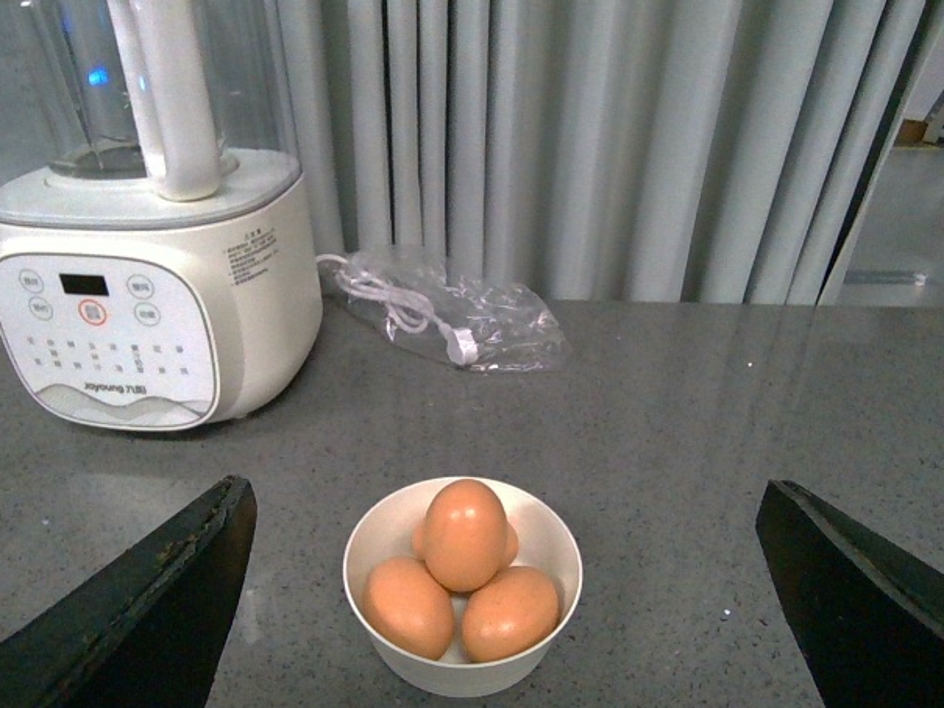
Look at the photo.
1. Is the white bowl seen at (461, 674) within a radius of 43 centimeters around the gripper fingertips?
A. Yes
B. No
A
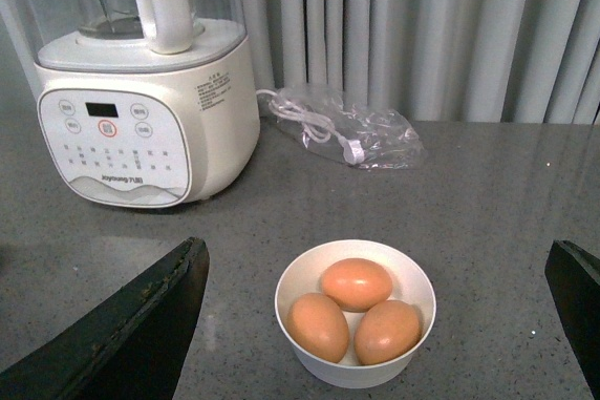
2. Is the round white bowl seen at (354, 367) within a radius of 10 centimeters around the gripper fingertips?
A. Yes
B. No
B
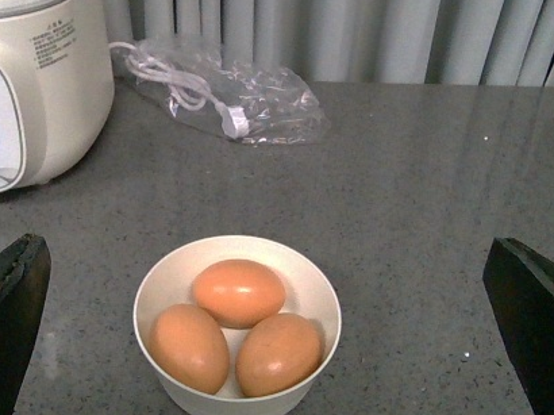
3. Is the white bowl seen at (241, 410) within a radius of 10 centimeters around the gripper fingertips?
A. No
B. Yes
A
